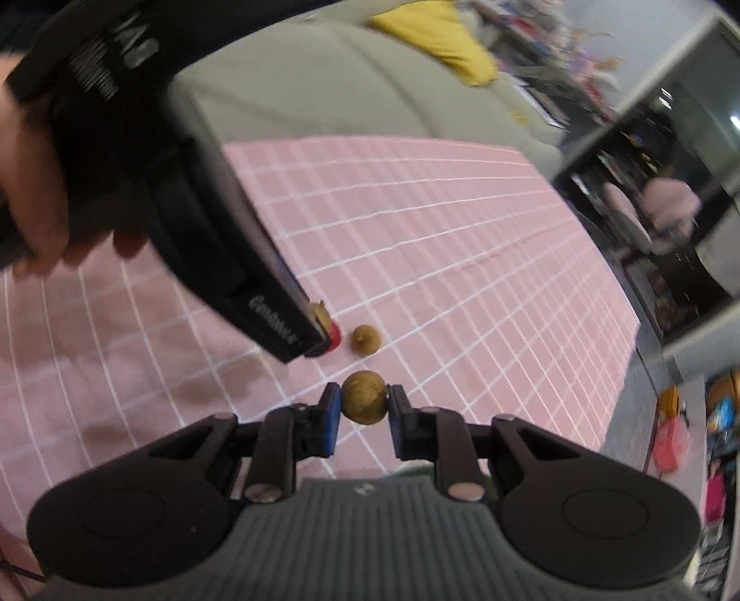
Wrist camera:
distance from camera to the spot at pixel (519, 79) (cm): 137.4
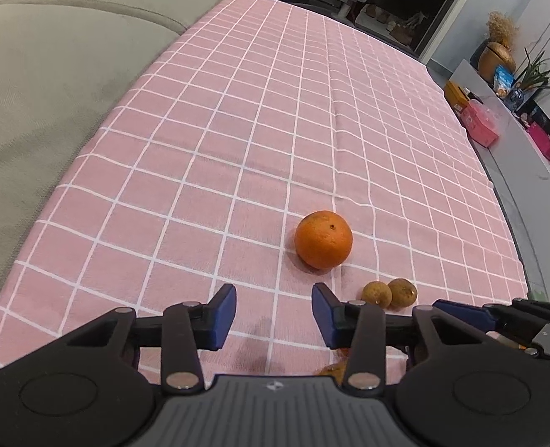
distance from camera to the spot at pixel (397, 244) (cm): 29.7
